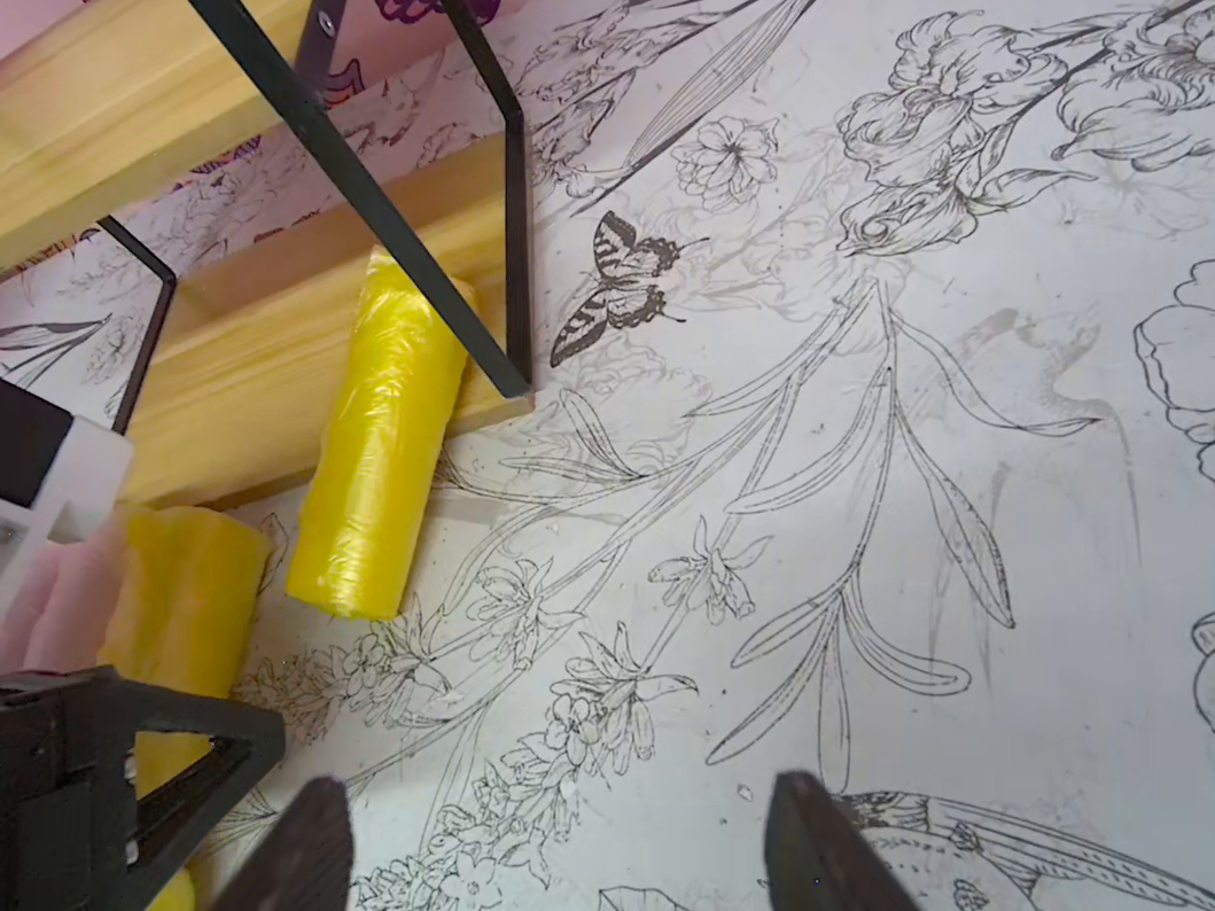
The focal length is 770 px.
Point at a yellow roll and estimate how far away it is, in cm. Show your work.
Position in the image: (403, 366)
Edges: (329, 424), (439, 454)
Apparent size = √((439 − 329)² + (454 − 424)²) = 114 px
Physical size ≈ 4.9 cm
Depth = focal length × physical size / apparent size = 770 × 4.9 / 114 = 33.1 cm
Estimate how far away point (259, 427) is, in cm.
42.7
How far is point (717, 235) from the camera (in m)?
0.368
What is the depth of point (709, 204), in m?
0.382
